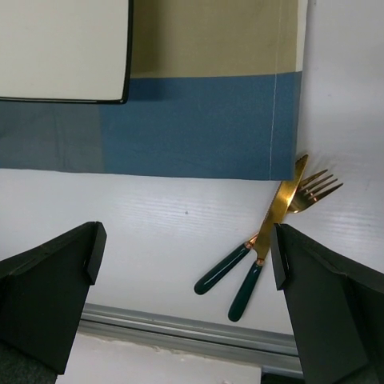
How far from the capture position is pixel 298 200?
0.283 metres

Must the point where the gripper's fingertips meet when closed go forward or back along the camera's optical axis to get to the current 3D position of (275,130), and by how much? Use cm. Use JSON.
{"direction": "forward", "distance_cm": 11.0}

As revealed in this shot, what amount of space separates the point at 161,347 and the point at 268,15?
0.375 metres

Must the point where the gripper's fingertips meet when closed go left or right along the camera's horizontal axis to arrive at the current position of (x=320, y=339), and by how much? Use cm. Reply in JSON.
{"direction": "right", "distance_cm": 4.2}

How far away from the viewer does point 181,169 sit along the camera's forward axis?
29.5 cm

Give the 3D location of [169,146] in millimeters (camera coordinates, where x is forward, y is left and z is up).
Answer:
(292, 20, 43)

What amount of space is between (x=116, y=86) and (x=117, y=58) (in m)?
0.021

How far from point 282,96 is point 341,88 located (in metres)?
0.047

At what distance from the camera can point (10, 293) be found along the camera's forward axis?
0.270 feet

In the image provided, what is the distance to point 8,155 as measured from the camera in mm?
350

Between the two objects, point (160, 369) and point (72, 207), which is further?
point (160, 369)

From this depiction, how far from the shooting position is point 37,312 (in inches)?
3.77

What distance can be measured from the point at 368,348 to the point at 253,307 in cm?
28.9

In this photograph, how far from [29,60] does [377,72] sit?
10.90 inches

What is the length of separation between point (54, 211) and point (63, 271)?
0.921ft

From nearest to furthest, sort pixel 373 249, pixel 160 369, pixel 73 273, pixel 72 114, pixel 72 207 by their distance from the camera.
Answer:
pixel 73 273, pixel 373 249, pixel 72 114, pixel 72 207, pixel 160 369

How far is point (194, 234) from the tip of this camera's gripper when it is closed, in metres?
0.182

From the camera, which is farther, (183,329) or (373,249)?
(183,329)

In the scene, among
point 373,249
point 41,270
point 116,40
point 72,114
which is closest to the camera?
point 41,270

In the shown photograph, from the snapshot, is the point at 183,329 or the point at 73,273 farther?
the point at 183,329

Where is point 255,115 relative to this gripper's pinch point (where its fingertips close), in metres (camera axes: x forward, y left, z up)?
(0.113, -0.056, 0.082)

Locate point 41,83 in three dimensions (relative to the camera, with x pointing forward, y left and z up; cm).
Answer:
(25.8, 12.4, 9.0)

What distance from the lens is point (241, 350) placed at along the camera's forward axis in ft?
1.198

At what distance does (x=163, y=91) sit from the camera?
28.0cm

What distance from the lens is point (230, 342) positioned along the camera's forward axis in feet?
1.203

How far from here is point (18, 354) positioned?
0.284 feet

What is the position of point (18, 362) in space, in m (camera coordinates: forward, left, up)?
(0.087, 0.048, -0.047)
